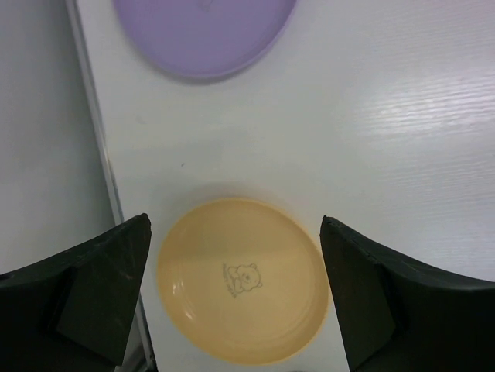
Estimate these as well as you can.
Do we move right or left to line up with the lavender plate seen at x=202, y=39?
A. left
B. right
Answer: A
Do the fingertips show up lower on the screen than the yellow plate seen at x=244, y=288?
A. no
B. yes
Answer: A
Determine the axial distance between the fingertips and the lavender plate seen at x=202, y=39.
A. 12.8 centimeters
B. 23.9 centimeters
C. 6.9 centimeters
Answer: B
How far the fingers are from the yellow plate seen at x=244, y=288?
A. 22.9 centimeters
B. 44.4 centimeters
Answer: A
